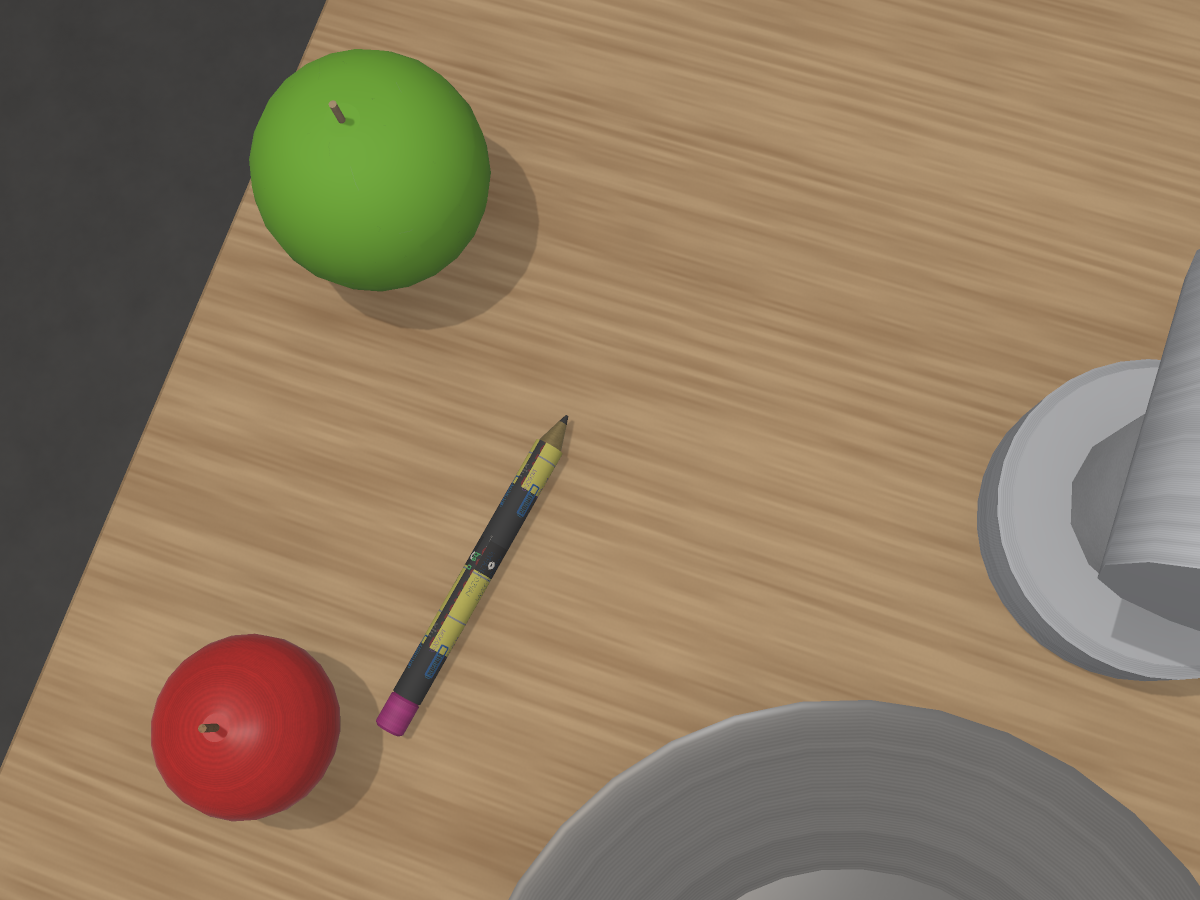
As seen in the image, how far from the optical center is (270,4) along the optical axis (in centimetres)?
151.1

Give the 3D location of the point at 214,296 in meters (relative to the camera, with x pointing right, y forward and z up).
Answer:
(-0.147, 0.446, 0.059)

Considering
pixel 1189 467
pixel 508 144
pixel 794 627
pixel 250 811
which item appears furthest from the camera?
pixel 508 144

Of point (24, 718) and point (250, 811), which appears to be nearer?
point (250, 811)

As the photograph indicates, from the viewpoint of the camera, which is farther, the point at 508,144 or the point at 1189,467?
the point at 508,144

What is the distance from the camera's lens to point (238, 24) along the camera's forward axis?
4.947ft

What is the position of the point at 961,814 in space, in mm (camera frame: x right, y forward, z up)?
(117, 379, -118)

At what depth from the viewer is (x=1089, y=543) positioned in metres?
0.363

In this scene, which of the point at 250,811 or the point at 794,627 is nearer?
the point at 250,811

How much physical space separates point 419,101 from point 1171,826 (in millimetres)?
343

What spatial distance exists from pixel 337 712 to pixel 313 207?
0.542 ft

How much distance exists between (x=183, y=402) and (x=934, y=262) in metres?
0.284

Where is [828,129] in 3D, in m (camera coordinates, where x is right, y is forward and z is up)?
(0.087, 0.444, 0.122)

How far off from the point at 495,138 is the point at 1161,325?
0.840 ft

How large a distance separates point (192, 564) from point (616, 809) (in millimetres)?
177

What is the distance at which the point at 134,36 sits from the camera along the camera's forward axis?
4.968 feet

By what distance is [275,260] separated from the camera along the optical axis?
1.469 ft

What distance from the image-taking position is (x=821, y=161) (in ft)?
1.448

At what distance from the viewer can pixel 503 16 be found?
463 mm

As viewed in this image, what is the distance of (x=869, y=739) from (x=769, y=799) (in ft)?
0.125

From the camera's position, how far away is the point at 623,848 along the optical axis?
1.250 feet

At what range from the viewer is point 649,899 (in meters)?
0.381

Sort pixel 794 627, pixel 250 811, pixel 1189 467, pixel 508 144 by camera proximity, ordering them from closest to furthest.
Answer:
pixel 1189 467 → pixel 250 811 → pixel 794 627 → pixel 508 144
